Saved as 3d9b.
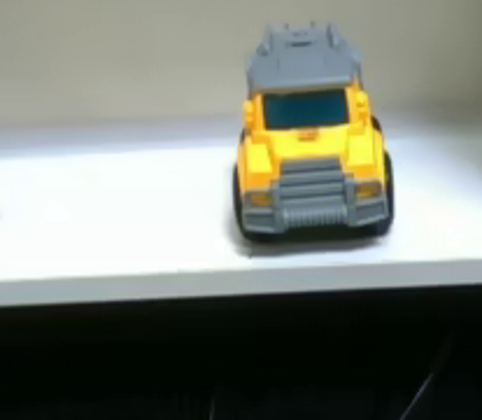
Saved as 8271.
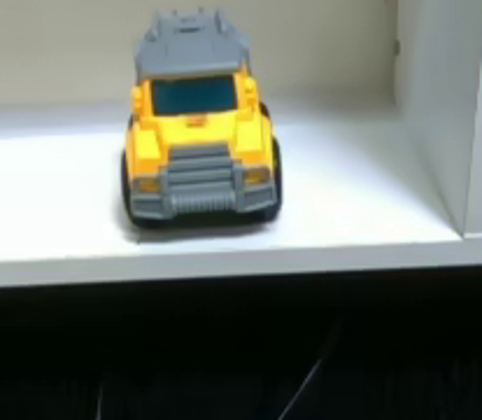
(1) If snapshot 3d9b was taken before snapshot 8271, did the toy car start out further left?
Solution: no
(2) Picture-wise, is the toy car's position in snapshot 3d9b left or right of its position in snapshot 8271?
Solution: right
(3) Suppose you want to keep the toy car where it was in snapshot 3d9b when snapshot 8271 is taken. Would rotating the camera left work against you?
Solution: no
